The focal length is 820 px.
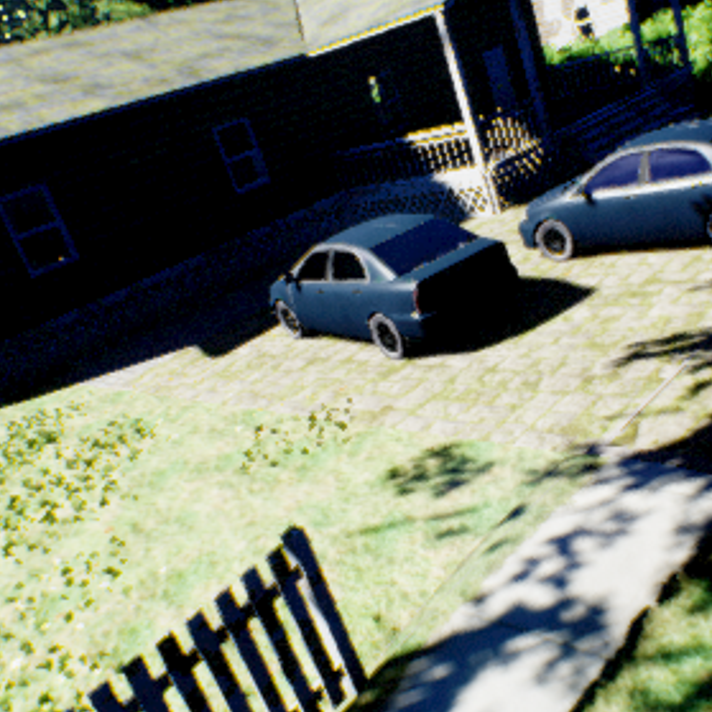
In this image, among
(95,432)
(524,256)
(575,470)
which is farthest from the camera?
(524,256)

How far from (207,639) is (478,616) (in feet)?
6.28

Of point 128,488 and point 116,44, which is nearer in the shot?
point 128,488

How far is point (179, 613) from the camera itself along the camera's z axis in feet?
23.9

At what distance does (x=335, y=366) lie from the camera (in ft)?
39.3

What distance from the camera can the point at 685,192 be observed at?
10.9 meters

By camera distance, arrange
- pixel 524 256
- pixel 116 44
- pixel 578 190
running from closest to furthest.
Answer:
1. pixel 578 190
2. pixel 524 256
3. pixel 116 44

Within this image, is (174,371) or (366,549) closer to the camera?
(366,549)

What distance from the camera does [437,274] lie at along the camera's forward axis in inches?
412

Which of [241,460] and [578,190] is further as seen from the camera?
[578,190]

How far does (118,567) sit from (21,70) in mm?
14420

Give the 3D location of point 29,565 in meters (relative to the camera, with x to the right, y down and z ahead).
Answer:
(-3.44, 2.24, 9.27)

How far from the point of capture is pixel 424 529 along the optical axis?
711cm

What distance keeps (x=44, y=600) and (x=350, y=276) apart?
5.60 metres

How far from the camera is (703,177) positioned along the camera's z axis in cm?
1069

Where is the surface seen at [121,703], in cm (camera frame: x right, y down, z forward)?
(-119, 181, 445)

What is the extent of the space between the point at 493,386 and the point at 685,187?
427 cm

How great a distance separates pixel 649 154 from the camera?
11.3m

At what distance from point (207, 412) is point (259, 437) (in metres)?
1.82

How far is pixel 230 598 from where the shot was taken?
4.84 meters

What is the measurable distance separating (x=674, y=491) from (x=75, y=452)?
351 inches

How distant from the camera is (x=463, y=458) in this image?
806cm

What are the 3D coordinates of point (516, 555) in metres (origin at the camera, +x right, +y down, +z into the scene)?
(1.25, 1.51, 6.12)
